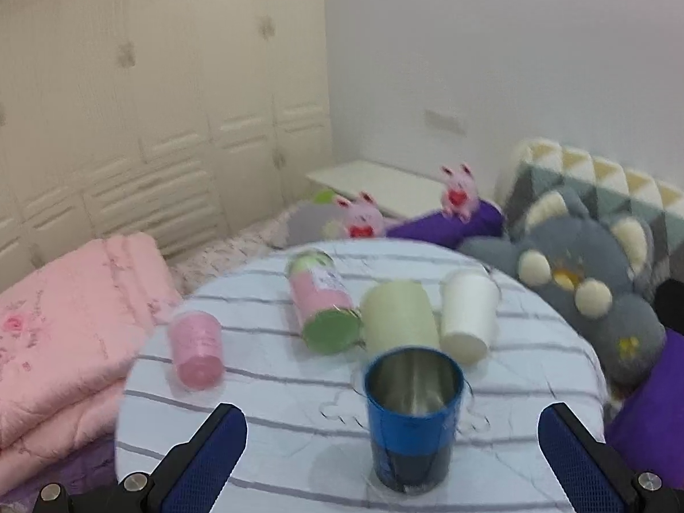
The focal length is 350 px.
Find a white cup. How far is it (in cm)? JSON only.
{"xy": [470, 312], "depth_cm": 35.8}
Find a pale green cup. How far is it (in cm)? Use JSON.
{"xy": [401, 318], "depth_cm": 33.9}
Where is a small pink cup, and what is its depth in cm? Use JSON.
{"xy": [197, 349], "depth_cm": 32.3}
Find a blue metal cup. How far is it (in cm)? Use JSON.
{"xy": [414, 421], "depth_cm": 20.0}
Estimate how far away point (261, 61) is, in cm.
153.7
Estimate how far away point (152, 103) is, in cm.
127.2
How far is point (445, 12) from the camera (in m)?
1.08
